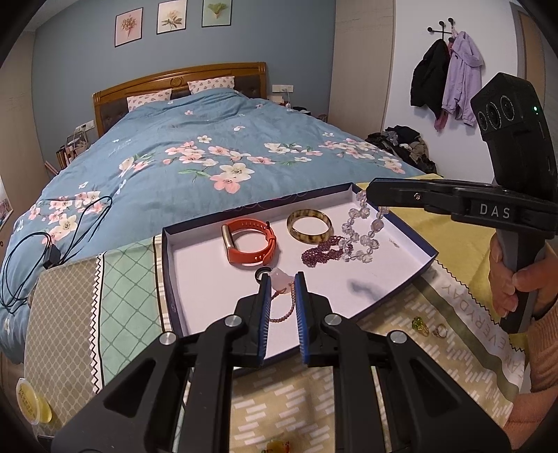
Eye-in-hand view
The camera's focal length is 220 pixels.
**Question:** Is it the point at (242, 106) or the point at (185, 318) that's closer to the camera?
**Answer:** the point at (185, 318)

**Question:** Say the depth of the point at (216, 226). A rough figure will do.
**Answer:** 268 millimeters

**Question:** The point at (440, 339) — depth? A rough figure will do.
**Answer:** 158 millimeters

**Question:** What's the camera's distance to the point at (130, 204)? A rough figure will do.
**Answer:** 404 millimeters

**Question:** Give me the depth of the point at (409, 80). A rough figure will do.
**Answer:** 1283 millimeters

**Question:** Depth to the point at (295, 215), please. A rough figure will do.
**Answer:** 306 millimeters

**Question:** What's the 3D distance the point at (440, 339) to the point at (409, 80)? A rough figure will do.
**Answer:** 1993 millimeters

